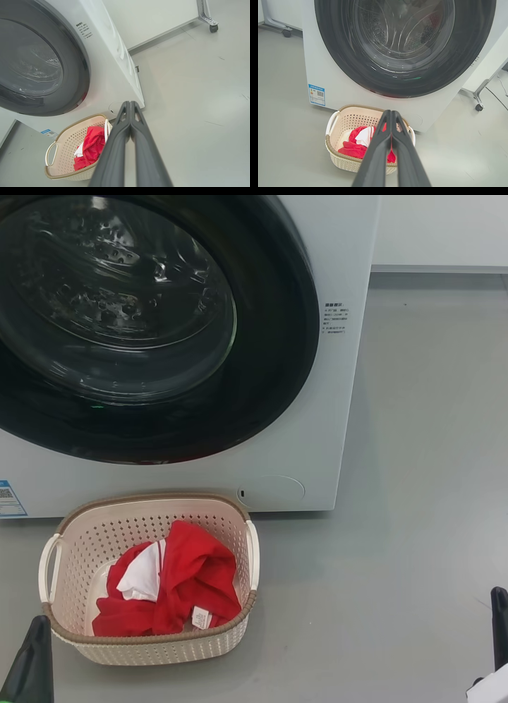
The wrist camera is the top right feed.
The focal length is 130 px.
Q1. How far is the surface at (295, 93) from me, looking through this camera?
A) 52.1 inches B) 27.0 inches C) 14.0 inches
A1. B

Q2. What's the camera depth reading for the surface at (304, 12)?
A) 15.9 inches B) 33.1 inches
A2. A

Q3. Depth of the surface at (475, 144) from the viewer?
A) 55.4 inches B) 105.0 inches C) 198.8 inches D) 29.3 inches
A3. D

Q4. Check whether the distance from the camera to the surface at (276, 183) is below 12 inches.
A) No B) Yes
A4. A

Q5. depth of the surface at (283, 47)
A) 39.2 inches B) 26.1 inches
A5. A

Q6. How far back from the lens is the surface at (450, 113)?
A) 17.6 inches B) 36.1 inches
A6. B

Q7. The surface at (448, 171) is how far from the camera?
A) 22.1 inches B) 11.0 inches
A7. A

